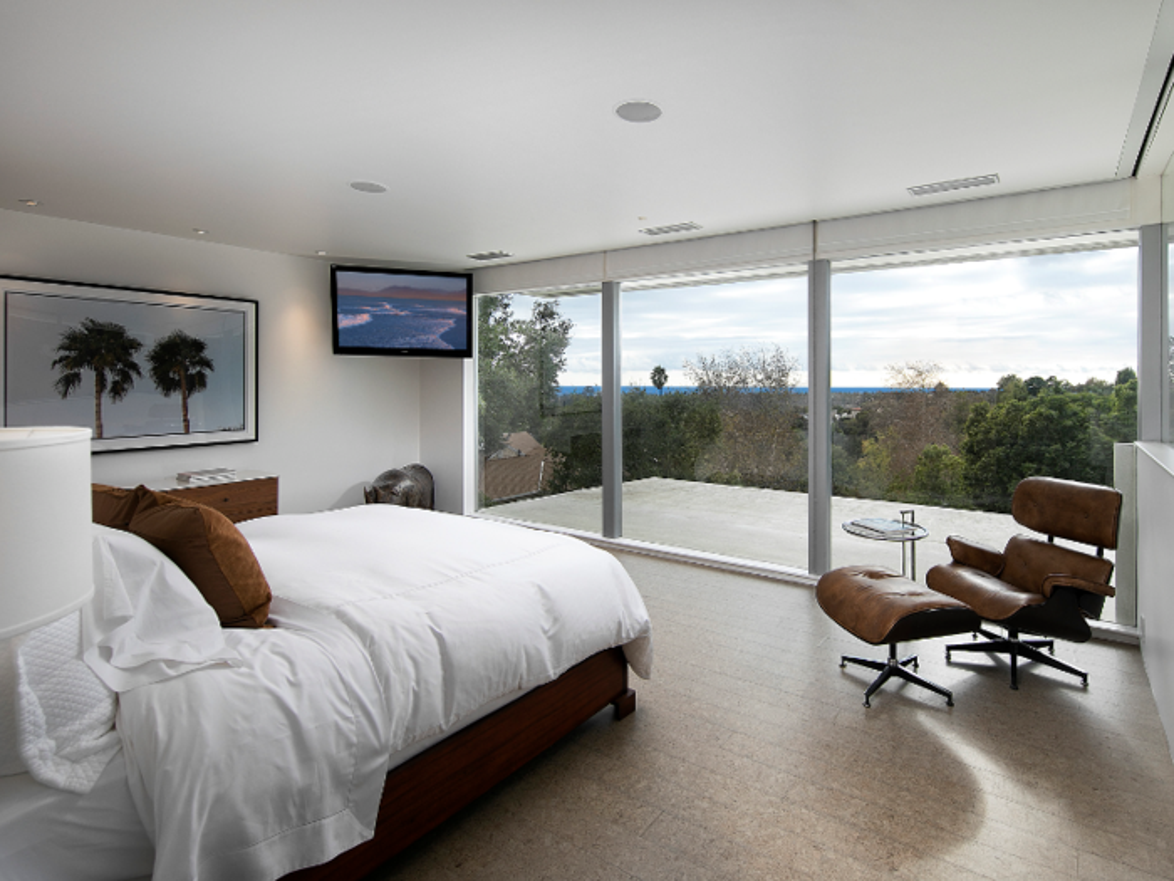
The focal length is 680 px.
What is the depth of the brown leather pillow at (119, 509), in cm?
233.2
